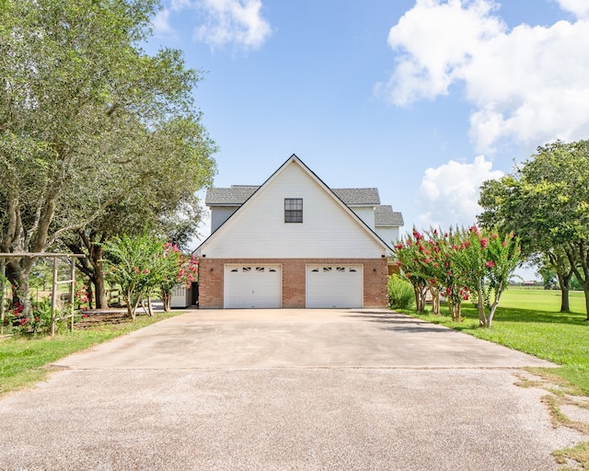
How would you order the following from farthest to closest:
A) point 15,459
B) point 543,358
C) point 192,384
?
point 543,358, point 192,384, point 15,459

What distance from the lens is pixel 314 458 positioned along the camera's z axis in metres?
4.29

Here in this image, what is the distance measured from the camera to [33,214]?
788 inches

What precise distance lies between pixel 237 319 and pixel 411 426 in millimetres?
13068

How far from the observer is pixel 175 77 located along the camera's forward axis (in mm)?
18109

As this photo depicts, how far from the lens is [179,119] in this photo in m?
19.5

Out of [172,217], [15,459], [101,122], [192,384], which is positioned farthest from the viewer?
[172,217]

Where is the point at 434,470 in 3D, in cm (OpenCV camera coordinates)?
(127, 212, 406)

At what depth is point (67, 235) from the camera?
24422 millimetres

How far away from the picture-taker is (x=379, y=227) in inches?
1346

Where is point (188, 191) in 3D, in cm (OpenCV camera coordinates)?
(-613, -252, 2592)

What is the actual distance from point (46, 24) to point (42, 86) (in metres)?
2.76

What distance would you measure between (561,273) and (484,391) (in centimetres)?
3372

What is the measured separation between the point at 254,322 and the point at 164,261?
438 centimetres

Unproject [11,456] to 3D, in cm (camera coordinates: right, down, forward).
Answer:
(-276, 216, 438)

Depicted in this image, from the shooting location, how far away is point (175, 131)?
19.2 m

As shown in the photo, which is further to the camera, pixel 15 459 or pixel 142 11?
pixel 142 11

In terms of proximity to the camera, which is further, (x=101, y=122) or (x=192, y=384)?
(x=101, y=122)

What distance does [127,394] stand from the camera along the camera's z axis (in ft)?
21.2

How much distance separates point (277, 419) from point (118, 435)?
177 cm

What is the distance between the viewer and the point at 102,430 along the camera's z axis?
503cm

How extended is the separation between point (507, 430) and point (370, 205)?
24562 millimetres

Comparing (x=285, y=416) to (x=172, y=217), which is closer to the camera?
(x=285, y=416)
